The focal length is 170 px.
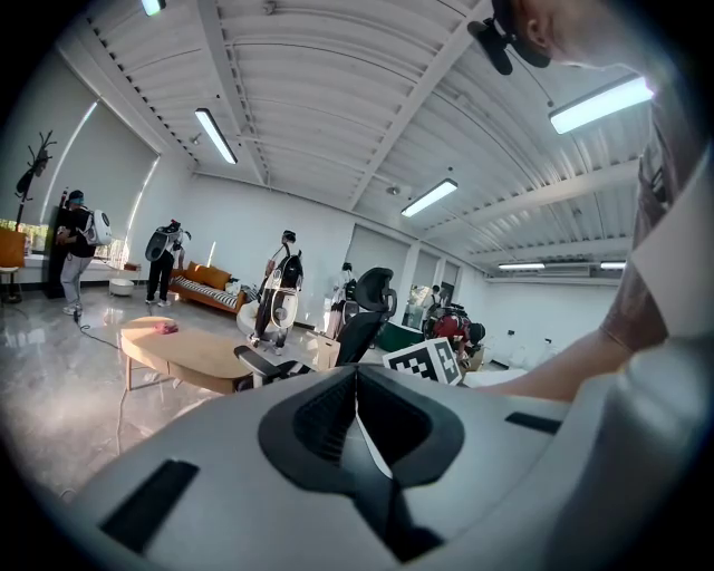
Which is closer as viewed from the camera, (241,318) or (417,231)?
(241,318)

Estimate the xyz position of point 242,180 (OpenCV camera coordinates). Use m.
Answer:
(-2.387, -2.200, 2.783)

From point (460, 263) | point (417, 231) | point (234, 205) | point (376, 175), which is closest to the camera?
point (376, 175)

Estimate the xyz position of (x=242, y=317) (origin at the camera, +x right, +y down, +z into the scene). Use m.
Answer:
(-1.727, 0.489, 2.239)

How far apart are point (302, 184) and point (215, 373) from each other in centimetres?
346.0

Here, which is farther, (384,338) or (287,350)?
(384,338)

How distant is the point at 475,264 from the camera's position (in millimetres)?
4221

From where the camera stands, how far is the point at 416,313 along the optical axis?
4212mm

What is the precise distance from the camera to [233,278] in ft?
9.429

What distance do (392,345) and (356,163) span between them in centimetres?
333.6

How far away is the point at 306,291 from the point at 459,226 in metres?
3.309

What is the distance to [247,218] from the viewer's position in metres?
3.009

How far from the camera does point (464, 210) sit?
2.507m

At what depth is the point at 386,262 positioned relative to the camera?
3996 millimetres

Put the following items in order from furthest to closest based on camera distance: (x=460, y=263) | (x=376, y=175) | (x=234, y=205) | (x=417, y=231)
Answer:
1. (x=460, y=263)
2. (x=417, y=231)
3. (x=234, y=205)
4. (x=376, y=175)

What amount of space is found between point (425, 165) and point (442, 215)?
52.13 inches

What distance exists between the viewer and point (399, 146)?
1.674 meters

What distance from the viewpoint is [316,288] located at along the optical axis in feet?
11.436

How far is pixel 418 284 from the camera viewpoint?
4.190m

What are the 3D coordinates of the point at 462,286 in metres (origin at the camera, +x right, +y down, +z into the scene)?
(2.965, 0.028, 4.284)

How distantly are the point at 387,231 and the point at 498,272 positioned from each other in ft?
12.040

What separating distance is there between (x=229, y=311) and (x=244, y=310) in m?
0.725

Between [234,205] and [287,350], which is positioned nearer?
[287,350]
